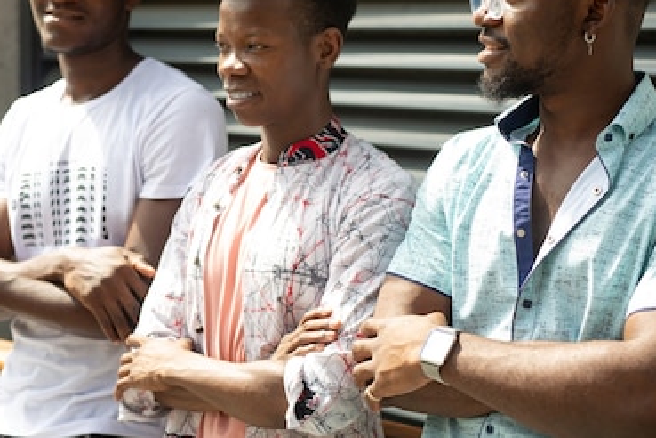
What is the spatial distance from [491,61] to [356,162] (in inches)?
17.8

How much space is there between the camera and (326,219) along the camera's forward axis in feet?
8.62

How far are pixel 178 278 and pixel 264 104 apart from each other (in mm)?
420

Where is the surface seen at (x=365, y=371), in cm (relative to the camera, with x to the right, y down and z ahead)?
(7, 26, 237)

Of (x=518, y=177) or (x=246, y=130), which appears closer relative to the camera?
(x=518, y=177)

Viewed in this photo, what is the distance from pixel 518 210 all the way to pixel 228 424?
2.55 ft

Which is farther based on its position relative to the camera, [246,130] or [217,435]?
[246,130]

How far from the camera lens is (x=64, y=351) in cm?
330

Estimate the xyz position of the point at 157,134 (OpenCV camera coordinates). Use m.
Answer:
(-0.41, -0.20, 3.22)

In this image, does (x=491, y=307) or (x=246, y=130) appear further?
(x=246, y=130)

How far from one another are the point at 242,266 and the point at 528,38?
754 mm

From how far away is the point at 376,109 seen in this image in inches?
185

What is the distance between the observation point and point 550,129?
7.84 ft

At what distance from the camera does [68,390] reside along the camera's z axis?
3.25 meters

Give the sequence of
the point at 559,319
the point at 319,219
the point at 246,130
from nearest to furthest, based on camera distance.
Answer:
the point at 559,319 < the point at 319,219 < the point at 246,130

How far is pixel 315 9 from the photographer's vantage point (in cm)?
275

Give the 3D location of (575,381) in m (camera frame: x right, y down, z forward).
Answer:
(0.38, 0.25, 2.07)

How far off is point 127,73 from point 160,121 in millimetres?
273

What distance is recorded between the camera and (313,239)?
2613 millimetres

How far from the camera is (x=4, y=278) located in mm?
3253

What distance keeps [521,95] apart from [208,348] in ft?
2.79

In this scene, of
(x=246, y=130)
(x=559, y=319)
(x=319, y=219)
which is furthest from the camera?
(x=246, y=130)

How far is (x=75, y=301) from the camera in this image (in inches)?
123
